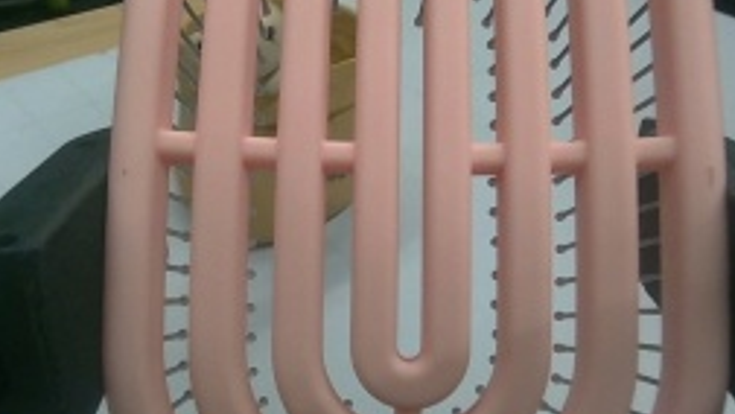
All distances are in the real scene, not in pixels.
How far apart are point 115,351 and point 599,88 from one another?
0.063 meters

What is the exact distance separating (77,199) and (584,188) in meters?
0.057

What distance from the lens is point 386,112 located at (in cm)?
7.7

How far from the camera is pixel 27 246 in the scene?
6.0 centimetres

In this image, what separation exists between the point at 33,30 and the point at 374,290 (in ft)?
1.421

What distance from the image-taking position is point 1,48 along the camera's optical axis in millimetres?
396

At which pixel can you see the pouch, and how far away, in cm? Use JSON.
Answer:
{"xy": [307, 126], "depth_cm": 7.2}

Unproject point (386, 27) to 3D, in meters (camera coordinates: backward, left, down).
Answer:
(-0.076, -0.002, -0.022)

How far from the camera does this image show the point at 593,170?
72mm

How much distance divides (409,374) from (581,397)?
19mm

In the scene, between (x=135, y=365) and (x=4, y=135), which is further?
(x=4, y=135)

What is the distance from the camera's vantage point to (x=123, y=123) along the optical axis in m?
0.072

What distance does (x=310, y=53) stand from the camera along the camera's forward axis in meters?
0.074

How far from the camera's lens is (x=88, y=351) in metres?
0.071

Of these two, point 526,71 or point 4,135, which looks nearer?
point 526,71

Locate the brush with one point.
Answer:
[406,214]

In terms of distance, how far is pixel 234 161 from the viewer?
71 mm

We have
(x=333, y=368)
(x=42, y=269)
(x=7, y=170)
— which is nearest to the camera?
(x=42, y=269)

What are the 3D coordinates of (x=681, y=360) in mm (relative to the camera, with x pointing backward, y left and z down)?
(-70, -35, 17)
